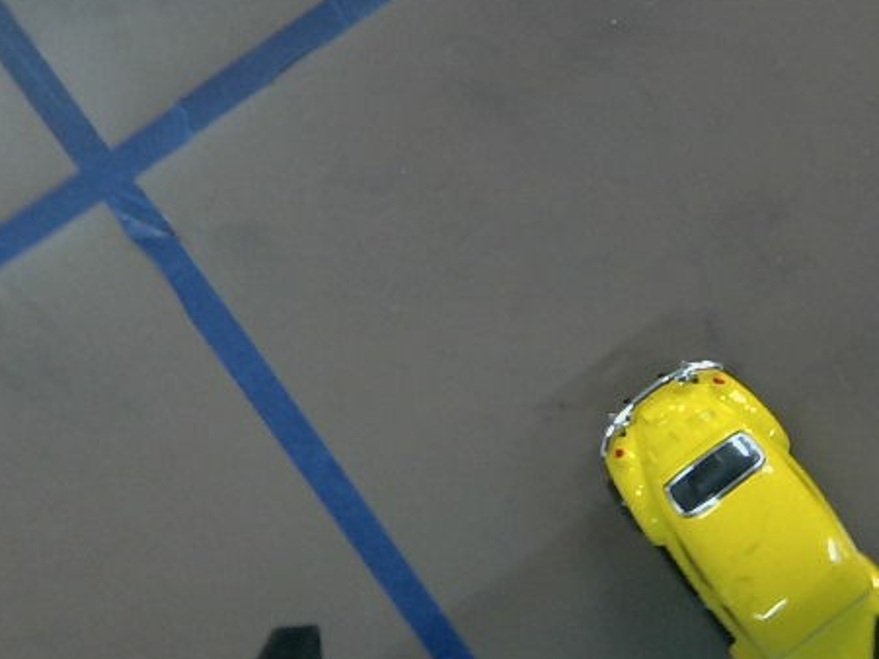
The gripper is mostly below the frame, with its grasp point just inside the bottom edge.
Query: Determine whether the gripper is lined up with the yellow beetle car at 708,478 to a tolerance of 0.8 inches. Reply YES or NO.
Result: NO.
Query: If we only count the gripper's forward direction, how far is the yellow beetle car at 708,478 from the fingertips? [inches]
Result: About 3.0 inches along the axis.
